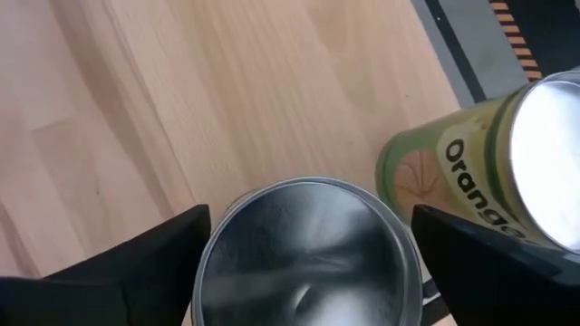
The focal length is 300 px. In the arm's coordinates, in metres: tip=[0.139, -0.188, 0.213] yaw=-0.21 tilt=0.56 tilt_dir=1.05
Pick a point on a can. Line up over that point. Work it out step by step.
Can: pixel (308, 258)
Where the gripper would land: (316, 214)
Error right in the image ≈ -0.007 m
Error up in the image ≈ -0.013 m
Image right, in the arm's axes = (cos(yaw), sin(yaw)) = (cos(-0.21), sin(-0.21)) = (0.978, -0.208)
Image up, in the arm's axes = (-sin(yaw), cos(yaw)) = (0.208, 0.978)
Move = error right · image right + error up · image up = -0.007 · (0.978, -0.208) + (-0.013) · (0.208, 0.978) = (-0.010, -0.011) m
Goal = tip + move = (0.139, -0.188) + (-0.010, -0.011) = (0.129, -0.199) m
Distance to move = √((-0.010)² + (-0.011)²) = 0.015 m
Lined up before the move (within 0.02 m)? 0.015 < 0.02, so yes
